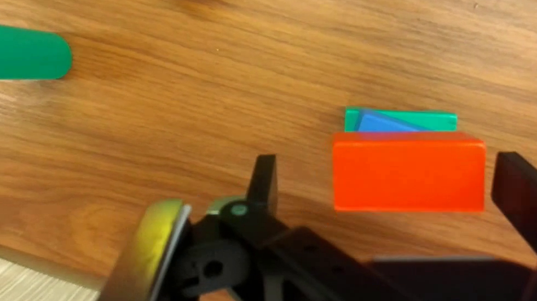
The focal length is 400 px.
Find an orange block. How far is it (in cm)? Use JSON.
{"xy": [408, 174], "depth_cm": 15.6}
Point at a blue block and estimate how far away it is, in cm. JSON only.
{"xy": [379, 123], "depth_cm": 20.8}
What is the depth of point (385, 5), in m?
0.242
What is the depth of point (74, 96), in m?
0.263
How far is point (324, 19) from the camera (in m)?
0.246
